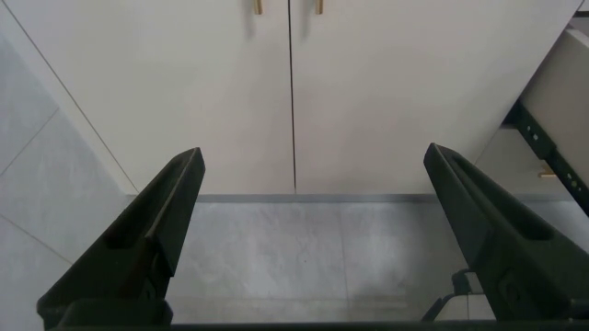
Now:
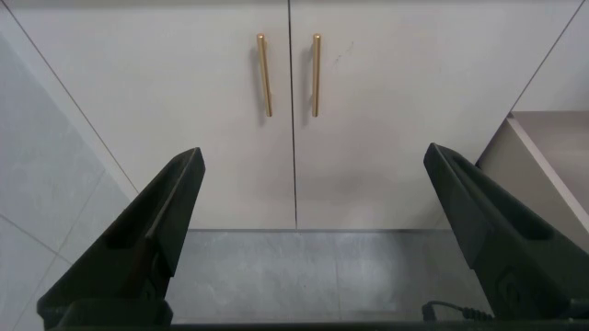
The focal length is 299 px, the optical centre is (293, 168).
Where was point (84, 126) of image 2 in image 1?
[24, 40]
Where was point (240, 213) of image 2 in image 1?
[229, 172]
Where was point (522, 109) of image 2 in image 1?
out of view
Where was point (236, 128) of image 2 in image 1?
[218, 40]
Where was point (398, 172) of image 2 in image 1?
[419, 110]
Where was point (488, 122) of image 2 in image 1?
[541, 30]
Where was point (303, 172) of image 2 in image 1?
[302, 110]
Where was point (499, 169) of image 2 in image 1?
[551, 97]
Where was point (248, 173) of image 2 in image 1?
[236, 112]
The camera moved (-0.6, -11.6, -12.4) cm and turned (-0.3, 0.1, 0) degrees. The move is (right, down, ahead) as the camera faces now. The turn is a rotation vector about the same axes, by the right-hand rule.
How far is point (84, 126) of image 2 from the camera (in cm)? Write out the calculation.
Match in image 1: (24, 40)
Lens distortion: small
Corrected for the turn = (24, 40) rotated by (0.3, -0.1, 0) degrees = (22, 38)
Disparity in y = 38 - 126 = -88 px
Pixels from centre = 38 - 168 = -130 px
Depth = (focal length * move down - pixels from centre * move ahead) / disparity = (299 * (-11.6) - (-130) * (-12.4)) / (-88) = (-3468.4 - 1612) / (-88) = -5080.4 / (-88) = 57.7 cm
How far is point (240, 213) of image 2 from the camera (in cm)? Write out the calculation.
Match in image 1: (229, 172)
Lens distortion: small
Corrected for the turn = (229, 172) rotated by (0.3, -0.1, 0) degrees = (228, 170)
Disparity in y = 170 - 213 = -43 px
Pixels from centre = 170 - 168 = 2 px
Depth = (focal length * move down - pixels from centre * move ahead) / disparity = (299 * (-11.6) - 2 * (-12.4)) / (-43) = (-3468.4 - (-24.8)) / (-43) = -3443.6 / (-43) = 80.1 cm
